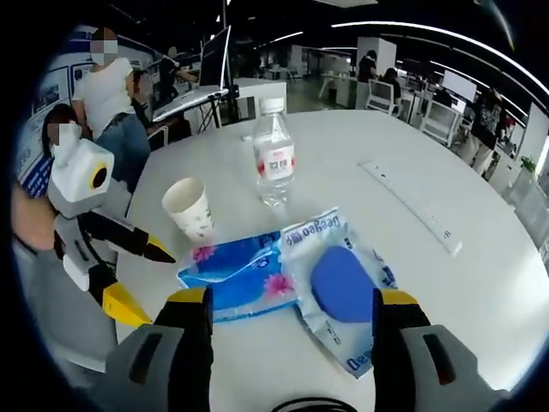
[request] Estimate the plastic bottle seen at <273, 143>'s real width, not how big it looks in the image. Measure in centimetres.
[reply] 5
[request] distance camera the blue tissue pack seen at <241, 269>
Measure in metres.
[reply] 0.18
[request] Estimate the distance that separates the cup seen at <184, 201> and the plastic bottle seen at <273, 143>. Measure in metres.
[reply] 0.16
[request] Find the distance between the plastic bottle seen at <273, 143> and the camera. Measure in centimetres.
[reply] 22
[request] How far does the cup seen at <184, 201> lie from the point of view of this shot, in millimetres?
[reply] 245
